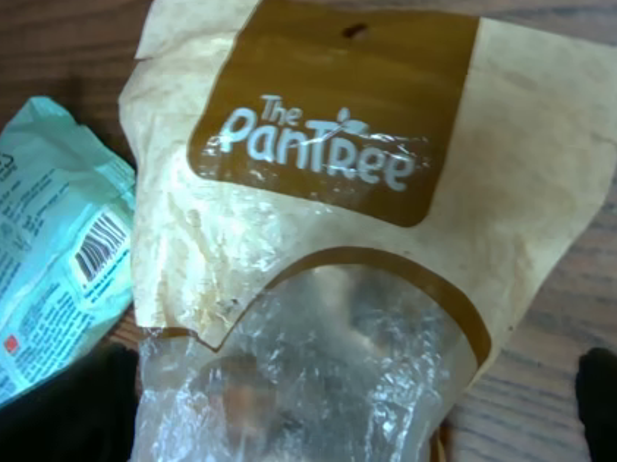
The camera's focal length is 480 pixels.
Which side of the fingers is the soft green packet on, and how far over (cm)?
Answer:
Left: 13.2 centimetres
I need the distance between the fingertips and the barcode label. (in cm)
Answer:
11.9 centimetres
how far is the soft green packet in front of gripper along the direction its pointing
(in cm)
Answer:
7.3 centimetres
